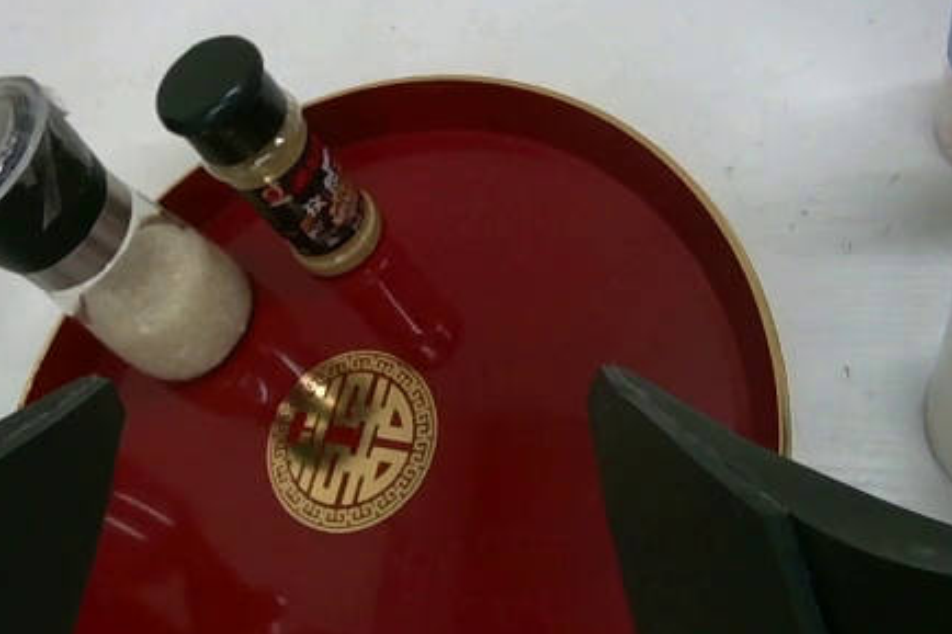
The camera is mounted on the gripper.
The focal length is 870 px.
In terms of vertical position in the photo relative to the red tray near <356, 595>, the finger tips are further up.
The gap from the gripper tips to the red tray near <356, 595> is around 16.8 centimeters.
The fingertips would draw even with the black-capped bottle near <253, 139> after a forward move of 14.3 centimeters.
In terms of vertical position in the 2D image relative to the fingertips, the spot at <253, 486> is further down.
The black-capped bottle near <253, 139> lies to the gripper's left.
